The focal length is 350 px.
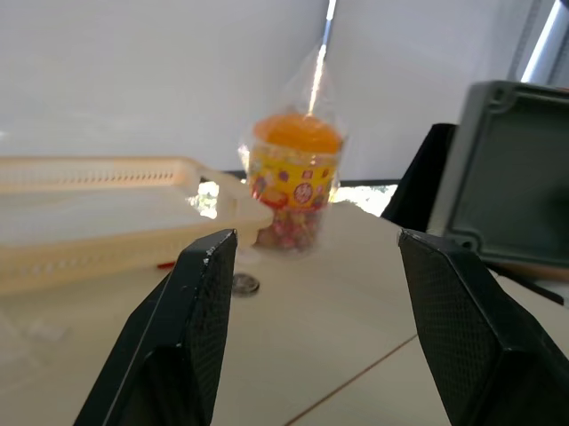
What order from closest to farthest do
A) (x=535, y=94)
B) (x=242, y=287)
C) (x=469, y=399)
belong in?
(x=469, y=399), (x=535, y=94), (x=242, y=287)

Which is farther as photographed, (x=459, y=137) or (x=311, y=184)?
(x=311, y=184)

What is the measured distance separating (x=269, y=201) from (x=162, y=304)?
48.4 cm

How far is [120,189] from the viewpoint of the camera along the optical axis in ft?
1.75

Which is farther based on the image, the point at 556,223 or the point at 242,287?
the point at 242,287

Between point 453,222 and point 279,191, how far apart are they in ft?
1.35

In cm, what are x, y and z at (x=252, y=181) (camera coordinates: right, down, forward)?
(-5.1, -4.7, 55.2)

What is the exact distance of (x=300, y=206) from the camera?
55.3cm

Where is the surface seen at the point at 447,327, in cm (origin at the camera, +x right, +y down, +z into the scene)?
(3.3, 2.4, 7.1)

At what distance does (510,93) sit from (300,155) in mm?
411

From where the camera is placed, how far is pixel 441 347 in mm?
74

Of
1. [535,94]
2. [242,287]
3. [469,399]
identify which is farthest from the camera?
[242,287]

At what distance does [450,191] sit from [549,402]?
9.0 centimetres

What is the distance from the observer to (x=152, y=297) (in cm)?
6.7

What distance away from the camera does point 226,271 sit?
0.09 meters

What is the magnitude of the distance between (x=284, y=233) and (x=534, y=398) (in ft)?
1.67

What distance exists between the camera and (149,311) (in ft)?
0.21

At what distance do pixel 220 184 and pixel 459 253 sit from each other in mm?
500

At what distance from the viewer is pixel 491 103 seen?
0.396ft

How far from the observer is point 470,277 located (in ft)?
0.22

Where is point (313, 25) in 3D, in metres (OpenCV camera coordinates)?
(0.065, -0.434, 0.811)

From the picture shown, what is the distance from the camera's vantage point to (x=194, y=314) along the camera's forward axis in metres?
0.06

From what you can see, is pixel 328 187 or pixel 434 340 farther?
pixel 328 187
